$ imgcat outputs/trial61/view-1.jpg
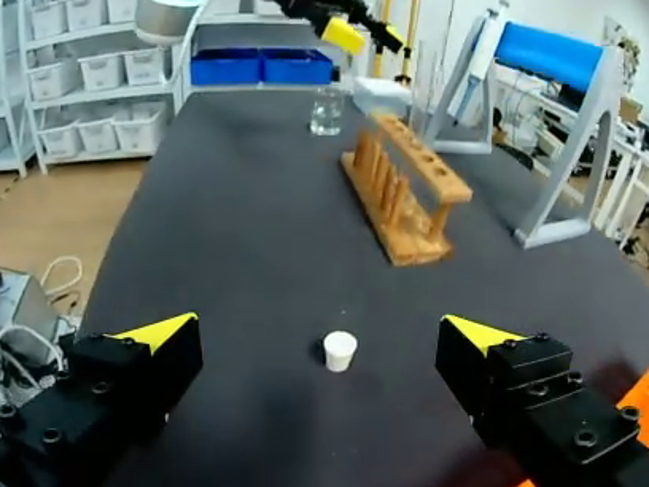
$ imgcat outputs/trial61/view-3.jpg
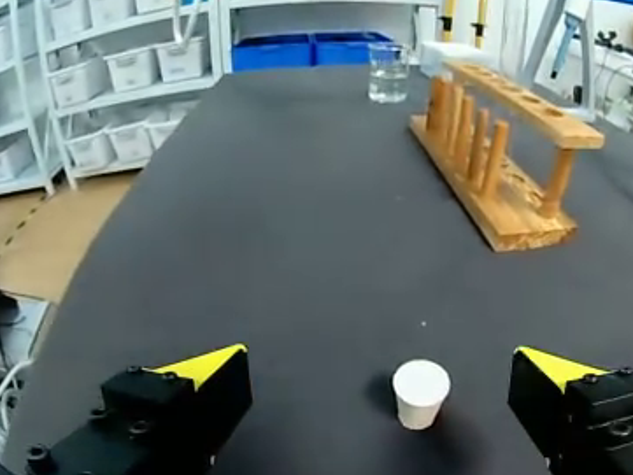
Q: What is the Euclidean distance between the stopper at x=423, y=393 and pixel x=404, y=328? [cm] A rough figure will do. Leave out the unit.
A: 6
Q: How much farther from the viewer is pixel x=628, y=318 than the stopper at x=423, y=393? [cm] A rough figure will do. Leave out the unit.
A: 3
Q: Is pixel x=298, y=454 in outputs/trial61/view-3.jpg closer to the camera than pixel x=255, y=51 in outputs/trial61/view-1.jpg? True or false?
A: True
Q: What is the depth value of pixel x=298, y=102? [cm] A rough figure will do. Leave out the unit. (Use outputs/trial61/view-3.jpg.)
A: 52
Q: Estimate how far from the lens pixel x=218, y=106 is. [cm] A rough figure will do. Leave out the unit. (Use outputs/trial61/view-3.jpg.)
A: 54
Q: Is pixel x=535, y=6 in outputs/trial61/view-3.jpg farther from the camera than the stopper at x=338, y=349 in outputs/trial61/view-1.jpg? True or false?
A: True
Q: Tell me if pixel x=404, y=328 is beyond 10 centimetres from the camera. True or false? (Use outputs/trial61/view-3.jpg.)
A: True
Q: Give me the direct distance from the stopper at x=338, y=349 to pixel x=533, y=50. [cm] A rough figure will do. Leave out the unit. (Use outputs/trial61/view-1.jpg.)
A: 46
